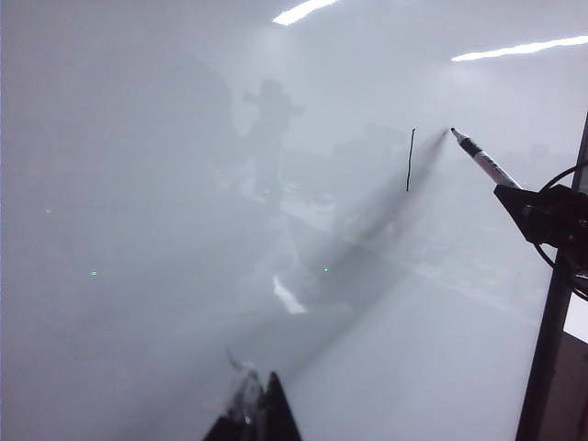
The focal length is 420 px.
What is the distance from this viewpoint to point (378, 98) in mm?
472

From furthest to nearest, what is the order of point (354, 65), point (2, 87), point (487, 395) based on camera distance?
point (487, 395)
point (354, 65)
point (2, 87)

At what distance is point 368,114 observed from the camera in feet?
1.541

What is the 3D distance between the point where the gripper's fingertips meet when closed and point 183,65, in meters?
0.328

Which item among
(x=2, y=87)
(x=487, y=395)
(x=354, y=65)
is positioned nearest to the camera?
(x=2, y=87)

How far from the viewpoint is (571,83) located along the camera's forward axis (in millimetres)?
649

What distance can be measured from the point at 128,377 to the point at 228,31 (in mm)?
319

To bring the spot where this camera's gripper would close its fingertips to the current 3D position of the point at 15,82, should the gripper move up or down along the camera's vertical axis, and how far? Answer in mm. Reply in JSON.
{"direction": "up", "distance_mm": 139}

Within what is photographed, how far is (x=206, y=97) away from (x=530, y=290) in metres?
0.580

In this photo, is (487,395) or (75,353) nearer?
(75,353)

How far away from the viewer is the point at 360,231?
486 millimetres

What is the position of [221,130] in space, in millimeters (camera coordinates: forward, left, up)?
(382, 73, 84)

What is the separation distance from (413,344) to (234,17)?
1.449 feet

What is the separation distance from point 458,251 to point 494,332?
0.528 ft

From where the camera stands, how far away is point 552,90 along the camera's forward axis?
0.628 m

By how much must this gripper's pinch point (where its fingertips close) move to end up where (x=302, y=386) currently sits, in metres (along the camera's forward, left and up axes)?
(0.371, -0.010, -0.146)

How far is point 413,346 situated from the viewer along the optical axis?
554 mm

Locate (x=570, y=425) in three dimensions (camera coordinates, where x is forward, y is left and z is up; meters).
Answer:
(1.501, -0.968, -0.738)

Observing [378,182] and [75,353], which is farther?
[378,182]

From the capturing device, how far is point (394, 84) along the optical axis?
48.1cm

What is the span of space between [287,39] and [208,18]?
7.8cm

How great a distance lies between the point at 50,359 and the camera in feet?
1.117

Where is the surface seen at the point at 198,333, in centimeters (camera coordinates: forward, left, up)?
(39.3, 9.7, -10.5)

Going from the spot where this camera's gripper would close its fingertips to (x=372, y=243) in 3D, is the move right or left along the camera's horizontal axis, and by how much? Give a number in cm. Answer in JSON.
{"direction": "right", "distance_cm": 9.4}

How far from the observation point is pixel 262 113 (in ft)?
1.311

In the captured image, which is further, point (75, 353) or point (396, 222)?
point (396, 222)

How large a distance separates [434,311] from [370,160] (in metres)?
0.232
